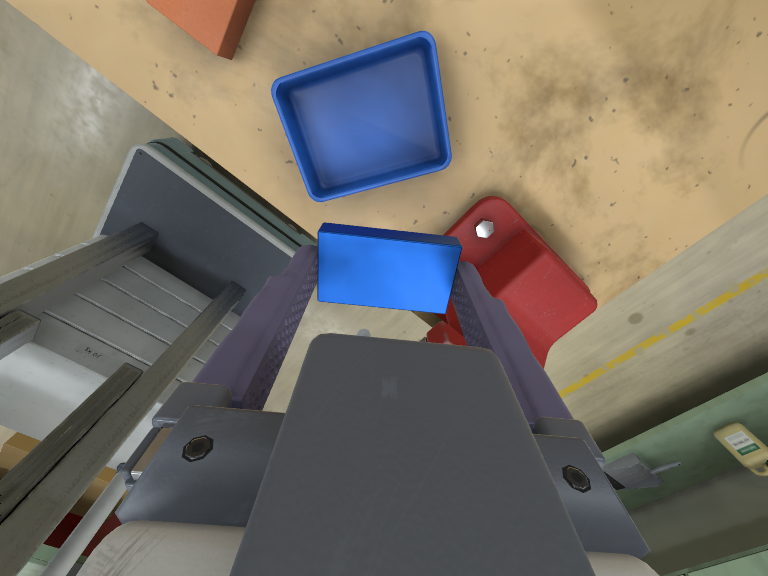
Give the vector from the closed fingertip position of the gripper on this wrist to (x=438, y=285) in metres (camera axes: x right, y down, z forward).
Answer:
(0.027, 0.010, -0.009)

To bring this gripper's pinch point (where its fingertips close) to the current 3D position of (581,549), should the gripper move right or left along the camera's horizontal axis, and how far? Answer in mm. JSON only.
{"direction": "right", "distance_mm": 17}

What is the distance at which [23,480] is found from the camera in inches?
17.88

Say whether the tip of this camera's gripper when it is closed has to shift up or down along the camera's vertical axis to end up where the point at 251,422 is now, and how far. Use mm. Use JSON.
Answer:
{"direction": "down", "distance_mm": 37}

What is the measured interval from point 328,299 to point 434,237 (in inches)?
2.51

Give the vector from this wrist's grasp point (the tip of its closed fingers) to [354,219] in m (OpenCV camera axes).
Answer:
(-0.030, -0.056, 0.135)

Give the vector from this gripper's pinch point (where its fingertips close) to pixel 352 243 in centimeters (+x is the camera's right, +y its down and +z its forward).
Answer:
(-1.6, -1.0, -1.9)

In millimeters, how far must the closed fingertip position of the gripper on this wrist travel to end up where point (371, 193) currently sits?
145

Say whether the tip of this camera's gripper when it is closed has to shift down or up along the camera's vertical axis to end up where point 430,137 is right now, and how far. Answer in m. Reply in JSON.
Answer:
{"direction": "up", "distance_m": 0.116}

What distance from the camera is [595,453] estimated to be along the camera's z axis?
0.233 ft

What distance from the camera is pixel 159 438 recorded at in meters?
0.063

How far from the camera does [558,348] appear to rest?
1.421 m

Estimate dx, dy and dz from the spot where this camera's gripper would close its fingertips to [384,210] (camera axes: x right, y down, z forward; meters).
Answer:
(-0.001, -0.063, 0.130)

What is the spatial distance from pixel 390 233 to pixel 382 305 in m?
0.039

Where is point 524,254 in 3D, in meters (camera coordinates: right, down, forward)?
(0.118, -0.028, 0.261)

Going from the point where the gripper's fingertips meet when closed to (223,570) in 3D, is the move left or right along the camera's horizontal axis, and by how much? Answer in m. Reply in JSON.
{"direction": "left", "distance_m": 0.022}

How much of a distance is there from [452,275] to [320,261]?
0.066 meters

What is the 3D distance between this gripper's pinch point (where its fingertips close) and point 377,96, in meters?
0.164

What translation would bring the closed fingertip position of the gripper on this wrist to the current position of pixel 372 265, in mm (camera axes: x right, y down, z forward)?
(-7, 0, -14)

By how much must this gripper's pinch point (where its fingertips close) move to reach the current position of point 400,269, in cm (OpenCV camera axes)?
(0.7, 0.2, -1.3)
